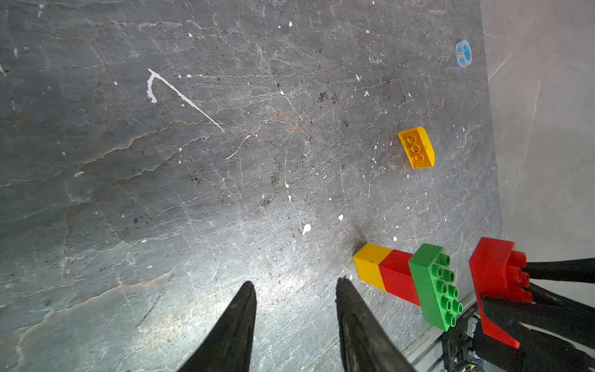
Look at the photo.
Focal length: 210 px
**Question:** Left/right offset of the small red lego brick at pixel (496, 262) with respect to the end effector? I need it in centimetres. Count right as positive.
**Answer:** +13.7

**Question:** Measure the gap from the fingertips to the yellow brick at pixel (372, 253). I need it in centimetres.
**Answer:** 18.5

**Question:** Looking at the image, is the wider green brick at pixel (432, 276) situated on the gripper's left or right?
**Answer:** right

**Question:** How much more forward travel do the fingers need to be level with the wider green brick at pixel (432, 276)? I need it in centimetres.
**Answer:** 6.3

